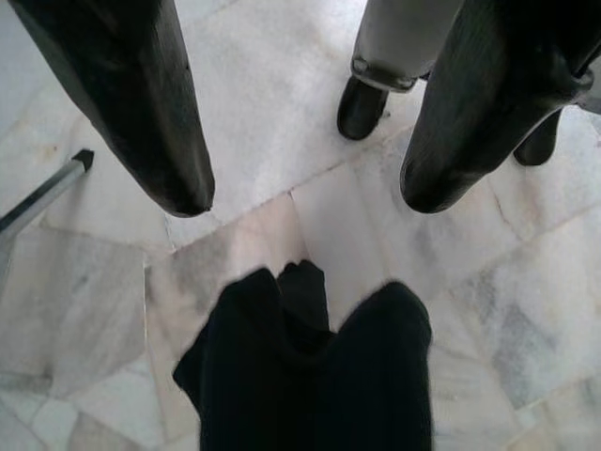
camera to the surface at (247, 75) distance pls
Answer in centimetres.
approx. 62.8 centimetres

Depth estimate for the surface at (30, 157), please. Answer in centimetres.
approx. 65.7 centimetres

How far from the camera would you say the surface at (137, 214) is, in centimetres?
approx. 65.9 centimetres

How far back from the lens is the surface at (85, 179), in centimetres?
approx. 65.7 centimetres

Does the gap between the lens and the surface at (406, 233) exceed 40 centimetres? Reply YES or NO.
YES

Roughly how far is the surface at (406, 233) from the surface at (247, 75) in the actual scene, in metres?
approx. 0.377 metres

